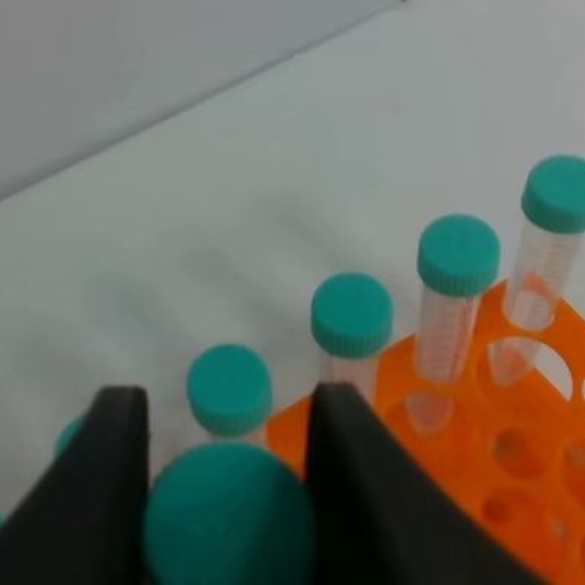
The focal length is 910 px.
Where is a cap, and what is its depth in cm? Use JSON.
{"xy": [229, 517], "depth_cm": 10.6}
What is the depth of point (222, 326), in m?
0.375
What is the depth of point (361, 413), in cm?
10.6
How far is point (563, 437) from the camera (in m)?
0.283
